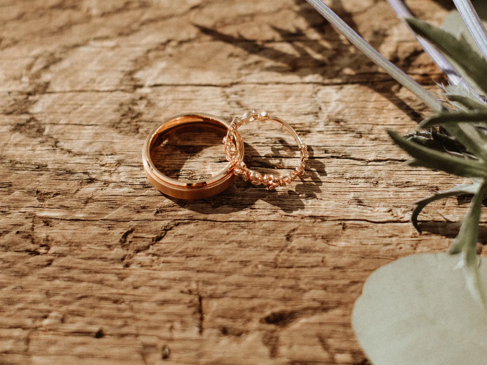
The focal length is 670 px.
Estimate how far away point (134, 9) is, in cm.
19.8
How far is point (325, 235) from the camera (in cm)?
15.8
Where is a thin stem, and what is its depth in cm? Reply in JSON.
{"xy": [341, 26], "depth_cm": 15.7}
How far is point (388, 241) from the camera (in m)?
0.156
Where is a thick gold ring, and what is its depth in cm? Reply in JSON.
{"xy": [184, 185], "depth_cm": 15.9}
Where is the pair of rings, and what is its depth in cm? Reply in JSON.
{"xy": [229, 151], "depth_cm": 16.7}
